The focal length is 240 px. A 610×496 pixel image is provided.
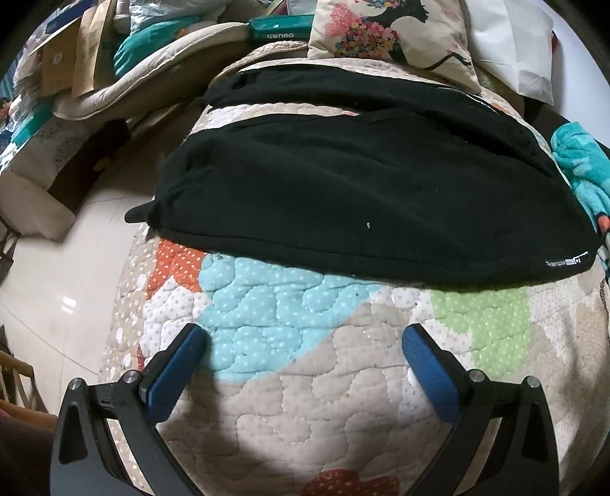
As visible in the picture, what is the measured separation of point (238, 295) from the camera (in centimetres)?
11.6

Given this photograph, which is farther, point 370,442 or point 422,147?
point 422,147

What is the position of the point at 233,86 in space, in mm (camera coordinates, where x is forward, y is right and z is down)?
(255, -99, -239)

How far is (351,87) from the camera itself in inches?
9.02

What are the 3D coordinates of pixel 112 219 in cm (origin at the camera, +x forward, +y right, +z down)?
(60.8, -66.6, -12.9)

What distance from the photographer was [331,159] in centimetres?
15.8

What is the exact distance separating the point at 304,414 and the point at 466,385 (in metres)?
0.067

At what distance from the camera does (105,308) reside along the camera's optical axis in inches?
17.70

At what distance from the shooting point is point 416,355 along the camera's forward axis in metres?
0.088

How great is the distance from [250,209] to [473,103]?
1.265ft

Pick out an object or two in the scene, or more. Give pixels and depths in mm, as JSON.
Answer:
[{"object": "patchwork quilt", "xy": [305, 400], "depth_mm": 89}]

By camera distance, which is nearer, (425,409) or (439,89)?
(425,409)

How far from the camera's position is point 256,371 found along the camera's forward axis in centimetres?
9.6

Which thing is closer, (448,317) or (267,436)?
(267,436)

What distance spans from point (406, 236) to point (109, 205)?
96.9 centimetres

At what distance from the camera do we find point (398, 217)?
124 mm

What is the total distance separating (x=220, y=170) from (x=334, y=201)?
0.272ft

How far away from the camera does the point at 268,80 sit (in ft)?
0.855
